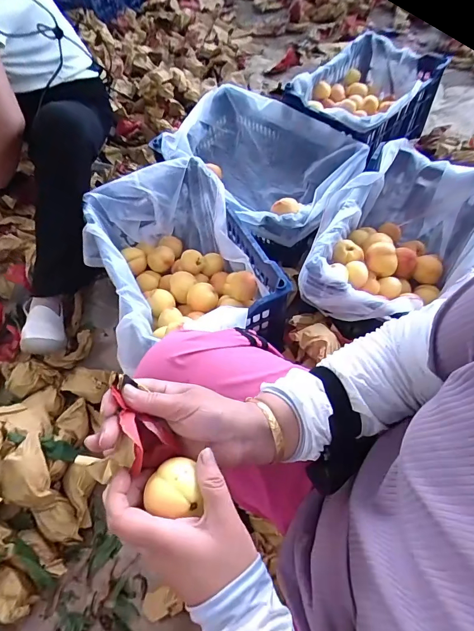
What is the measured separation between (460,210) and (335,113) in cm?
40.0

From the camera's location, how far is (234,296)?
2.847 ft

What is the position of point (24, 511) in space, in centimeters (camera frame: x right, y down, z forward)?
(-39.5, 36.5, 70.9)

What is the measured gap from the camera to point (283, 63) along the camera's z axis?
1488 mm

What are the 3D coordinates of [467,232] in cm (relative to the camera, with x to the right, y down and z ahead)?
(55.9, -20.2, 92.7)

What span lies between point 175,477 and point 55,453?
0.540 m

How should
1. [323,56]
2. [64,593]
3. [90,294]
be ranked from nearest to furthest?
[64,593] → [90,294] → [323,56]

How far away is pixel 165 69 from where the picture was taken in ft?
4.531

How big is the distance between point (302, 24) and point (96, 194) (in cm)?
125.2

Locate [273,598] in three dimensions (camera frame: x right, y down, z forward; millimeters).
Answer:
(26, 203, 274)

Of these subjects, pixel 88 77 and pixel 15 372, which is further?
pixel 88 77

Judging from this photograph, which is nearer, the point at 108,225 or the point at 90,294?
the point at 108,225

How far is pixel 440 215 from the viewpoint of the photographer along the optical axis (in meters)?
0.918

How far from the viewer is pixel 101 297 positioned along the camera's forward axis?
3.471 feet

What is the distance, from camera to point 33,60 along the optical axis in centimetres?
89.1

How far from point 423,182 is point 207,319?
623 millimetres

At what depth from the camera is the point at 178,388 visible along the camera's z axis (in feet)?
1.159

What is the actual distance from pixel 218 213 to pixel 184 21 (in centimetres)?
128.2

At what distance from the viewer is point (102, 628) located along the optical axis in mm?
656

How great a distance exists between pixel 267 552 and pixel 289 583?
0.230m

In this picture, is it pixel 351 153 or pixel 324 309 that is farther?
pixel 351 153

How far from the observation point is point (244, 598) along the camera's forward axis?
26.5 cm

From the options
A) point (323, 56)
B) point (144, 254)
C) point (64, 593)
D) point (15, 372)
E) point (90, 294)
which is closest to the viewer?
point (64, 593)
